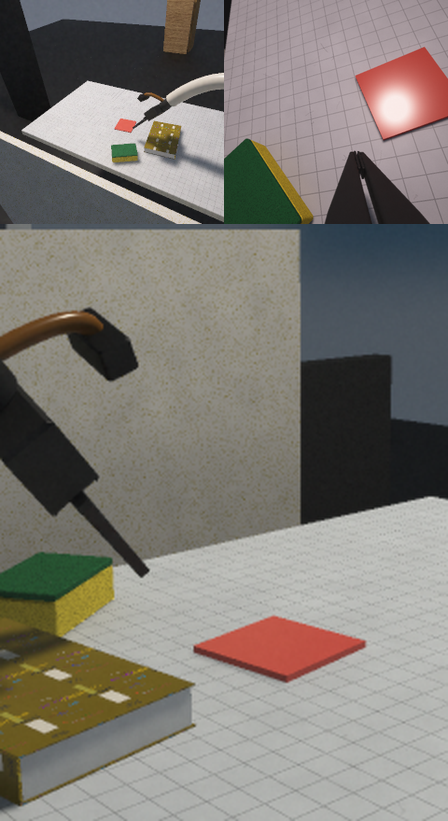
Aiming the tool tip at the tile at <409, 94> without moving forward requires 7 cm to the right and 4 cm up.
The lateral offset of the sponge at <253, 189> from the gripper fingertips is 10 cm to the left.
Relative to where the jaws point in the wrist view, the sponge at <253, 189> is 5 cm down.
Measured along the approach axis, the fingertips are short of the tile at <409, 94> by 8 cm.
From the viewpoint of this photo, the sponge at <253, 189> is 19 cm away.
